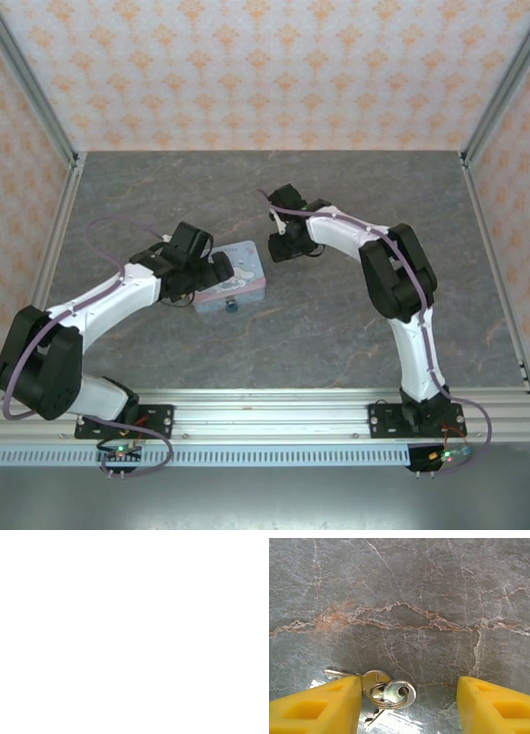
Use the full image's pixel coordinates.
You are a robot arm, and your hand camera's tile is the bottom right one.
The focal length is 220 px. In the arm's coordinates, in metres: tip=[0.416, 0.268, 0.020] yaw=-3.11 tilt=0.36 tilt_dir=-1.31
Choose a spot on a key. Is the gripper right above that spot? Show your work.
Key: at (387, 692)
Going straight down, the gripper lands at: (409, 686)
Offset right in the picture ≈ -0.009 m
Offset up in the picture ≈ -0.003 m
Picture right, in the arm's axes = (cos(yaw), sin(yaw)) = (cos(-3.11), sin(-3.11)) = (-1.000, -0.032)
Picture up, in the arm's axes = (-sin(yaw), cos(yaw)) = (0.032, -1.000)
Move = offset right × picture right + offset up × picture up = -0.009 × (-1.000, -0.032) + (-0.003) × (0.032, -1.000) = (0.009, 0.003) m
Goal = tip + move = (0.416, 0.268) + (0.009, 0.003) = (0.425, 0.271) m
Distance to move = √(0.009² + 0.003²) = 0.009 m
Lined up (within 0.02 m)? 0.009 < 0.02, so yes
